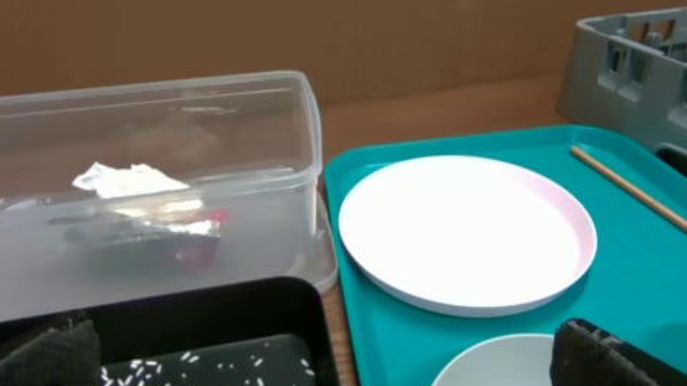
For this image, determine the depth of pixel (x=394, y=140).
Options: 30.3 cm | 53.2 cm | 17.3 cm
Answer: 53.2 cm
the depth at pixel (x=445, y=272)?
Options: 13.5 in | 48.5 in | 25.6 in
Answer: 13.5 in
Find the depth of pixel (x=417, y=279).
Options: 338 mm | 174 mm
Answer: 338 mm
